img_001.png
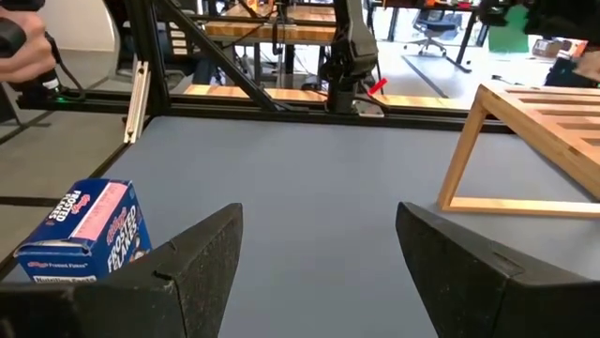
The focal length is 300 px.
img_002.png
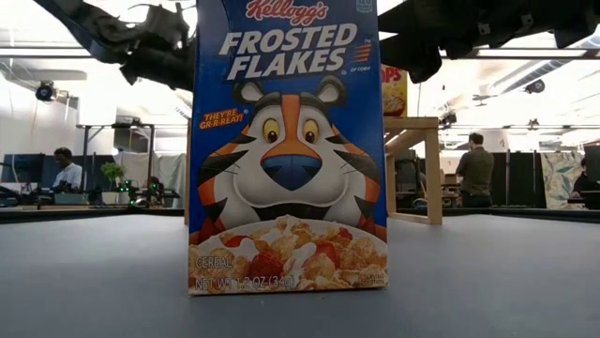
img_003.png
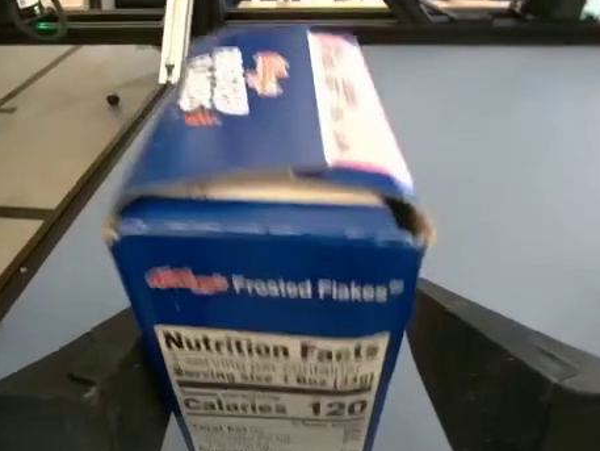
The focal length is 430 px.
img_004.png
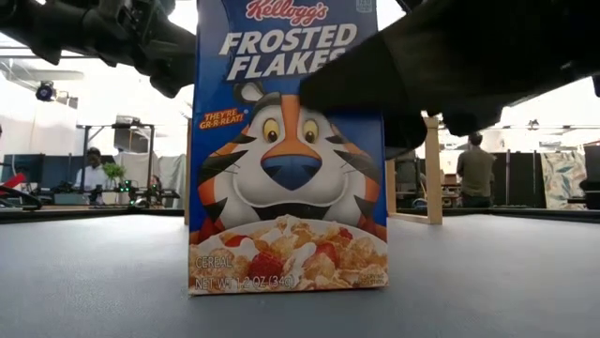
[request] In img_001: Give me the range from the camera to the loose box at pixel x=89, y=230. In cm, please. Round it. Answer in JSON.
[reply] {"value_cm": 19}
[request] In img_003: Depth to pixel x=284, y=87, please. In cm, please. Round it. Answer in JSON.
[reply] {"value_cm": 7}
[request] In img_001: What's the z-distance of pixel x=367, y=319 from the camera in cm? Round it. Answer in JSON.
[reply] {"value_cm": 28}
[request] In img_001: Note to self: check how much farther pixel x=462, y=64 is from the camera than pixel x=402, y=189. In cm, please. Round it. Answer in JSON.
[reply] {"value_cm": 325}
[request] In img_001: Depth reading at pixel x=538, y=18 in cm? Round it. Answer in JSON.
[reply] {"value_cm": 26}
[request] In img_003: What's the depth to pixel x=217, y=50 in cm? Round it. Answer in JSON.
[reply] {"value_cm": 9}
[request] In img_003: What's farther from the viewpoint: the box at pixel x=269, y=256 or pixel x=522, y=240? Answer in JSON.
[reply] {"value": "pixel x=522, y=240"}
